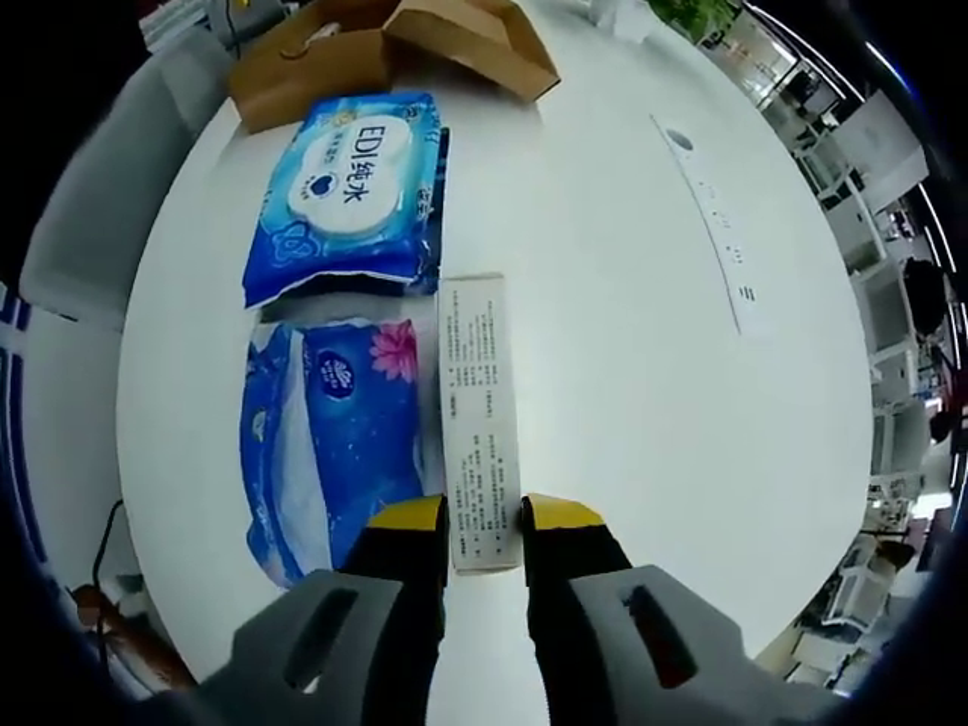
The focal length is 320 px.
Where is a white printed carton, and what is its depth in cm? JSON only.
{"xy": [480, 424], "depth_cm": 11.8}
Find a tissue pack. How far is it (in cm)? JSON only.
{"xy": [341, 431], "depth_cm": 11.3}
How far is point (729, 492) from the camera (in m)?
0.19
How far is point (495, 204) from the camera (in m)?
0.21
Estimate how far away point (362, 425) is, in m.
0.12
